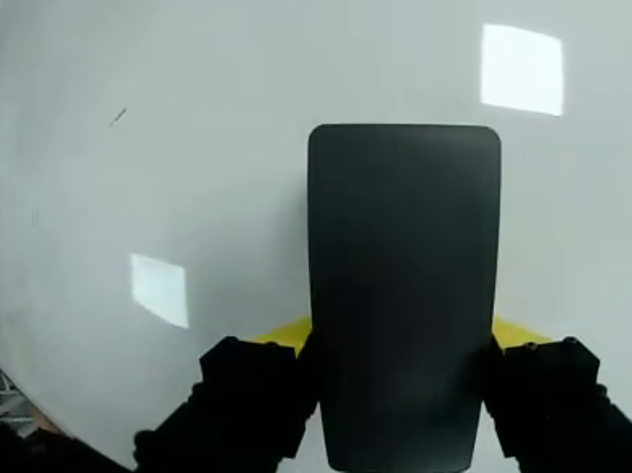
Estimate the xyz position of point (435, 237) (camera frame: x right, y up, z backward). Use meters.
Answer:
(0.029, 0.000, -0.080)

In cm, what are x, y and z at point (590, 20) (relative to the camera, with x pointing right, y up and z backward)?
(12.9, 10.5, -9.8)

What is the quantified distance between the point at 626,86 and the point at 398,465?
0.637 feet

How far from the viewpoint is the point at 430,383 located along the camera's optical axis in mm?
86

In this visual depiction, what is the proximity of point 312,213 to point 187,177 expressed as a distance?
9.8 centimetres

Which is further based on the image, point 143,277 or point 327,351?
point 143,277

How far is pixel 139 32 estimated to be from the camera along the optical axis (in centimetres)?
15.5

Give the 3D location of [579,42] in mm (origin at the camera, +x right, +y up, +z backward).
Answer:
(120, 90, -103)

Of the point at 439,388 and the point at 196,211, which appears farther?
the point at 196,211

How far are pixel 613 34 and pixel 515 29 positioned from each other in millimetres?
60

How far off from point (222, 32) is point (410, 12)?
92 millimetres

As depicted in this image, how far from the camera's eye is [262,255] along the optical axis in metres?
0.154

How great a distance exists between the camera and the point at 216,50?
145mm

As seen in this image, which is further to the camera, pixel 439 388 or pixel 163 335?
pixel 163 335

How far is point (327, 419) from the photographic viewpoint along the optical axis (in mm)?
96

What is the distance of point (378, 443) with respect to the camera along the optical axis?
0.303ft

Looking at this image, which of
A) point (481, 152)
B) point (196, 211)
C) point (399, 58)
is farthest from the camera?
point (196, 211)

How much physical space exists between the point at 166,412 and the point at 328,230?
19.6cm

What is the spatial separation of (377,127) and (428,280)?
0.133ft

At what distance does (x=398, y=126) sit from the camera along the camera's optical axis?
0.078 metres

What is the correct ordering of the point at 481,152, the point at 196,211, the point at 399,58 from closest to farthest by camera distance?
the point at 481,152 < the point at 399,58 < the point at 196,211

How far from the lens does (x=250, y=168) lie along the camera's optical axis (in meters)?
0.149

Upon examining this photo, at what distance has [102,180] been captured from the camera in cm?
17.4
